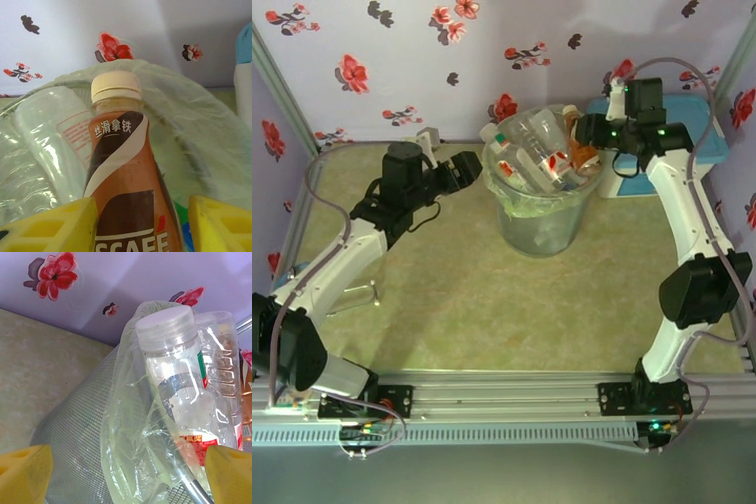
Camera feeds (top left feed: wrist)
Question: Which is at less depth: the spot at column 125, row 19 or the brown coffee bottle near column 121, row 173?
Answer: brown coffee bottle near column 121, row 173

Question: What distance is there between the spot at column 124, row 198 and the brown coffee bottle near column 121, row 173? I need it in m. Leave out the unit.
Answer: 0.011

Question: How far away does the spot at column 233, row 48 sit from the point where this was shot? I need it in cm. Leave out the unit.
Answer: 34.8

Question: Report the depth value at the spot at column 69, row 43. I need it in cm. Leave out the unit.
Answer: 43.1

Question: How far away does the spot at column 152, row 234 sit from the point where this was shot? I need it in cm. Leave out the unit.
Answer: 8.6

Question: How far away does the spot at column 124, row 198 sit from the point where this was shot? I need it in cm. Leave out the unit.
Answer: 9.2

